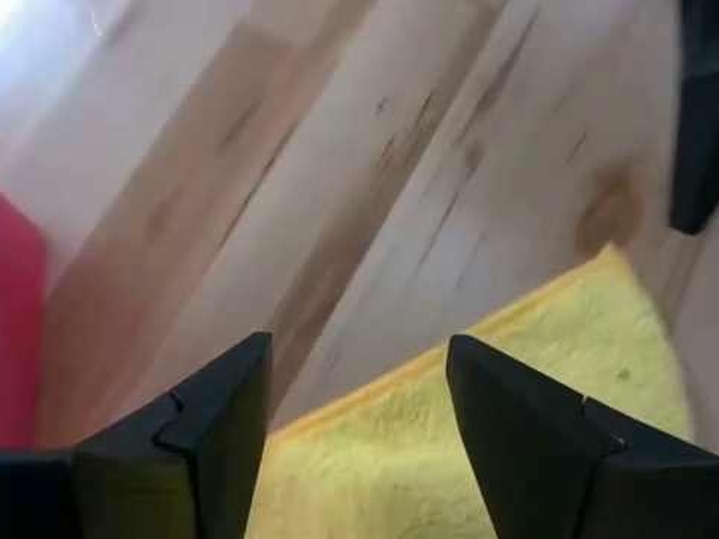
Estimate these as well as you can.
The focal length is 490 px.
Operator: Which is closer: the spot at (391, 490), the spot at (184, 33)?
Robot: the spot at (391, 490)
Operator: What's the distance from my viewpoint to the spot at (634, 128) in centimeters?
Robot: ~17.7 cm
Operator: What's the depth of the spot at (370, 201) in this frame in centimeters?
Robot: ~16.9 cm
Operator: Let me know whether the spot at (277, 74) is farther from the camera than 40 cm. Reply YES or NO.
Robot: NO
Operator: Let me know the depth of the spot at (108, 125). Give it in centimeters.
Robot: ~17.5 cm
